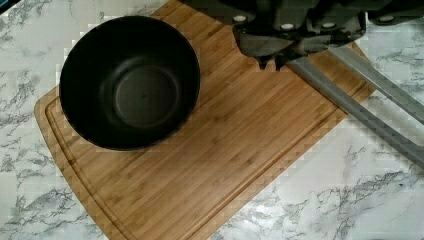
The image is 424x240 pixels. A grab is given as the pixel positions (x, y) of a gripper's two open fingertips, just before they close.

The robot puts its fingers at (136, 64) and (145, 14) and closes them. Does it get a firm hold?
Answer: Yes

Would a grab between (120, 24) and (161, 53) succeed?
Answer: No

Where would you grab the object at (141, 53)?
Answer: [[136, 167], [140, 123]]

